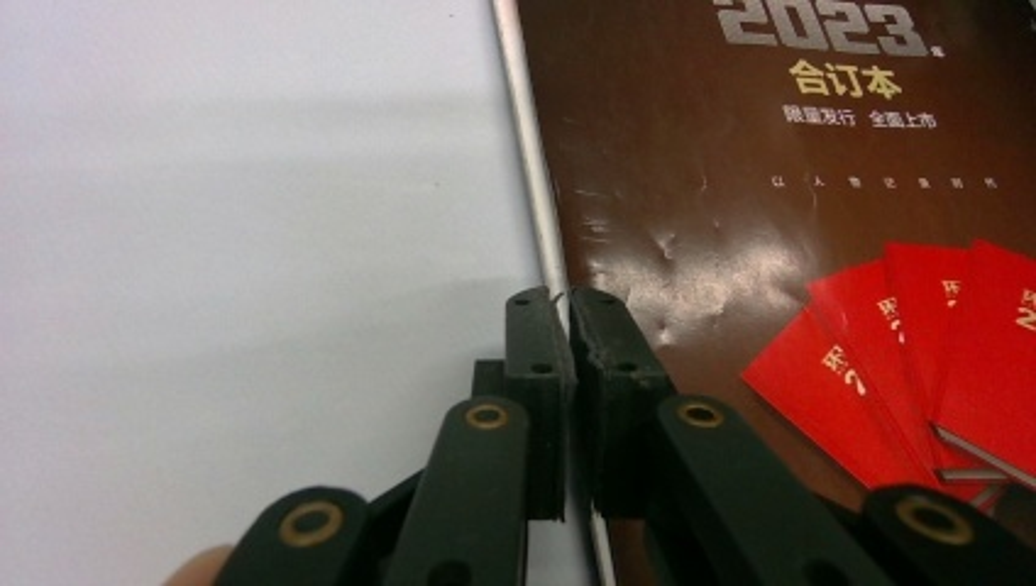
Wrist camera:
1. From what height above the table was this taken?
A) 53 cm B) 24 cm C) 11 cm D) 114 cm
C
